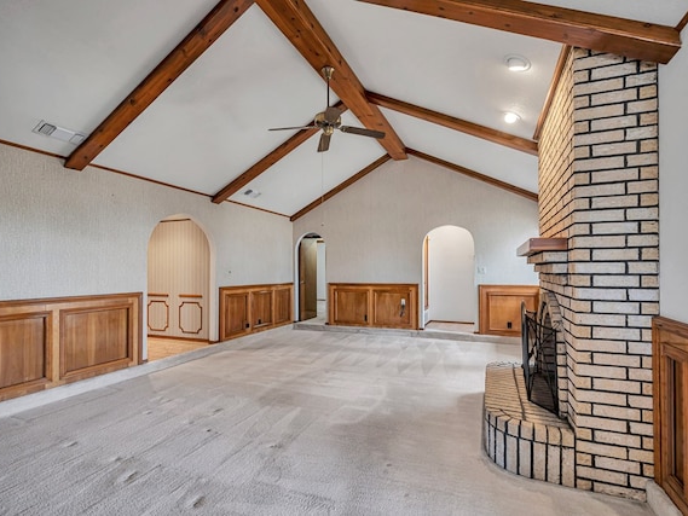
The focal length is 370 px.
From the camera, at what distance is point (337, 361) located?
5318mm

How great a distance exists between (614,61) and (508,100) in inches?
54.2

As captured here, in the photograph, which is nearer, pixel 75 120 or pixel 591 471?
pixel 591 471

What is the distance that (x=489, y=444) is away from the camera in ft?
8.45

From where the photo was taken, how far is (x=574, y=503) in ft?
6.77

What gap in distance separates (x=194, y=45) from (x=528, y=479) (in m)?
4.26

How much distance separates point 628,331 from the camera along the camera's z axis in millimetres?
2078

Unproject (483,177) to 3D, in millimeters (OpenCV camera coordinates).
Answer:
(2471, -1438, 6600)

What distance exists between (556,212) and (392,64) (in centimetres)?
213

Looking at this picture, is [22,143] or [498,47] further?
[22,143]

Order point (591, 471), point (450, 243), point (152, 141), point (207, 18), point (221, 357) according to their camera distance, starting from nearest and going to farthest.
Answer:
point (591, 471) < point (207, 18) < point (152, 141) < point (221, 357) < point (450, 243)

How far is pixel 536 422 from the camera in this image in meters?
2.37

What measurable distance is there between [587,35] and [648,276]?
4.49 feet

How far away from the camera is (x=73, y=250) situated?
415cm

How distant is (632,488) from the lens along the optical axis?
2081 mm

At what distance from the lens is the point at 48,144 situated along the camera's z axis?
384 cm

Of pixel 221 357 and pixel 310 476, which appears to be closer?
pixel 310 476

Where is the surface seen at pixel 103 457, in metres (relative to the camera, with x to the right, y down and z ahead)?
(-1.69, 1.40, 2.66)

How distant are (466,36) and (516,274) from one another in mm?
4771

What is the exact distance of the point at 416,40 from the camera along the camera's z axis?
307 cm

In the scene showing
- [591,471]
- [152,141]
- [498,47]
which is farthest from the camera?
[152,141]

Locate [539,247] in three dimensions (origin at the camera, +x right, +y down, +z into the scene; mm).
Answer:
(1287, -71, 2436)

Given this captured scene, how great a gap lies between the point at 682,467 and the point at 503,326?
499 centimetres
